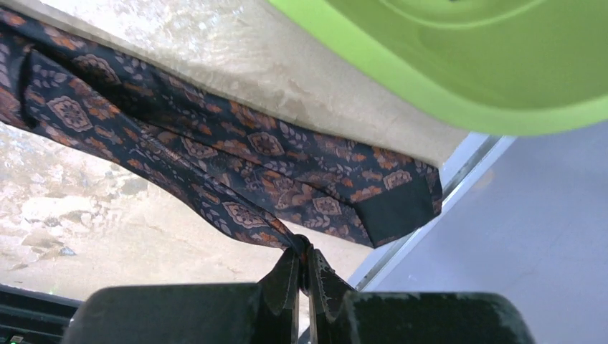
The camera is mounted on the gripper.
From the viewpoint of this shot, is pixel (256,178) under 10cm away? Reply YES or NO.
NO
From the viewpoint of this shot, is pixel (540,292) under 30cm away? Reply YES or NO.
YES
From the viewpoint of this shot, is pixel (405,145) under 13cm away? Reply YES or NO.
NO
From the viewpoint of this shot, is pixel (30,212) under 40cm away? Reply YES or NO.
YES
